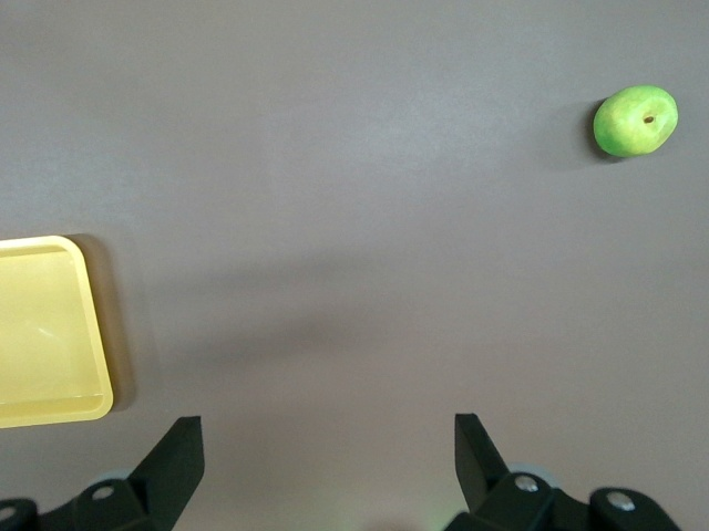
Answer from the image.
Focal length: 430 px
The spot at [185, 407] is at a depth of 628 mm.
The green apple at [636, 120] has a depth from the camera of 484 mm.
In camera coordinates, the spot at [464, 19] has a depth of 528 mm.
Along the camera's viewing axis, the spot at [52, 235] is 586 mm out.
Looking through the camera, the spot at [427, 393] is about 617 mm away.
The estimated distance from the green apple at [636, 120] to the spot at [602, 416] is 411 mm.
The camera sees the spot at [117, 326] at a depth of 608 mm.
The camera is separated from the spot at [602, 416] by 619 mm.
